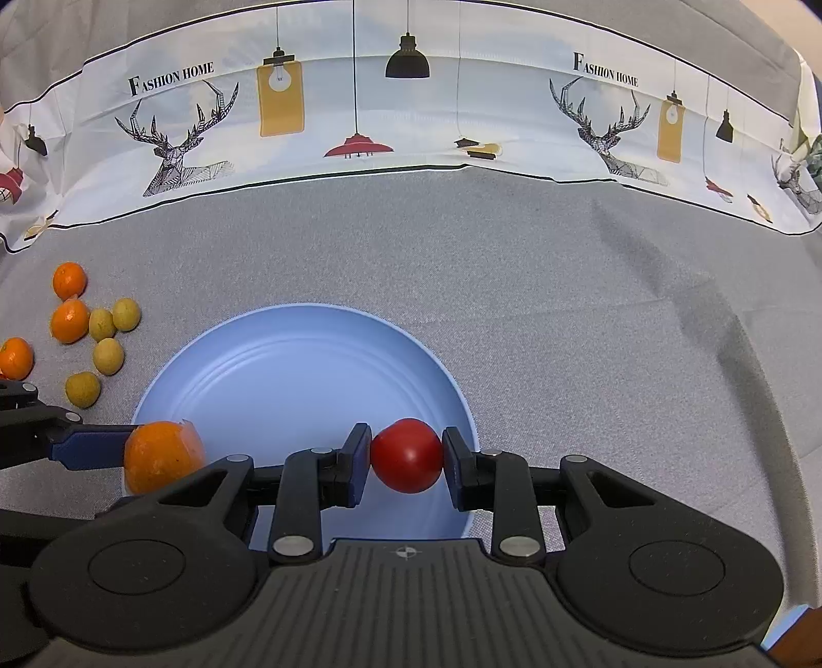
Operator: If the yellow ball-shaped fruit at (107, 355) gets towed away from the middle of the image, which side goes last, right or left?
Robot: Right
Operator: In a per-half count of items, which half's total, left or right, does the yellow ball-shaped fruit at (107, 355) not add to?
Robot: Right
Operator: To set a cup down as far from the plate at (278, 381) as possible, which side of the image should it go on, right or left?
Robot: Right
Operator: Which statement about distance from the camera is true: the red tomato at (406, 453) is nearer or the yellow ball-shaped fruit at (107, 355) is nearer?
Robot: The red tomato is nearer
Operator: If a portrait-mode effect kept the foreground crisp and blurred the background, which of the yellow ball-shaped fruit at (107, 355) or the red tomato at (406, 453) would end up sharper?
Robot: The red tomato
